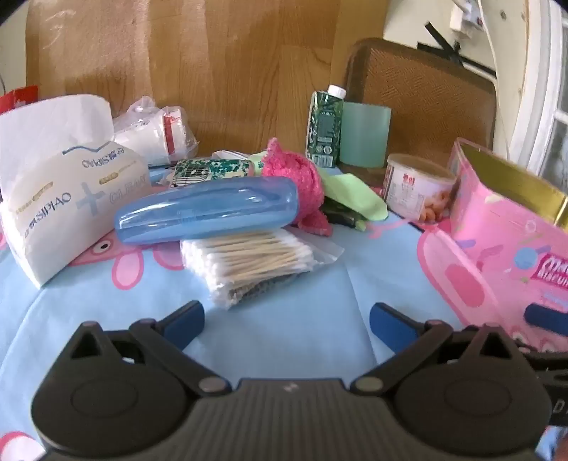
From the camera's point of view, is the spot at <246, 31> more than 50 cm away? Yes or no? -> No.
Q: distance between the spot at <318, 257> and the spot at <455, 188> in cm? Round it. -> approx 20 cm
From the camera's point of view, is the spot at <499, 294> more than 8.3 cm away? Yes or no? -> Yes.
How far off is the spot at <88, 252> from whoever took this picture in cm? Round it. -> Its depth is about 18 cm.
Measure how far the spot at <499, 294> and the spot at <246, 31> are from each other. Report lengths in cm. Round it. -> That's roughly 48 cm.
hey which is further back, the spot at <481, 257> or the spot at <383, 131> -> I think the spot at <383, 131>.
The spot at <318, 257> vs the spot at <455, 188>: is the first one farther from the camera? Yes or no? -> No.
